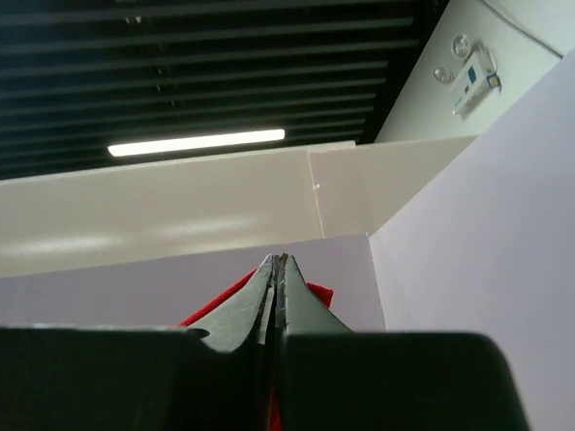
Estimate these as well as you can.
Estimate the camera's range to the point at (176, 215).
approximately 1.0 meters
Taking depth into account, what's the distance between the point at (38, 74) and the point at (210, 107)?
approximately 1.1 meters
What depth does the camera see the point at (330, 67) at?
approximately 2.7 meters
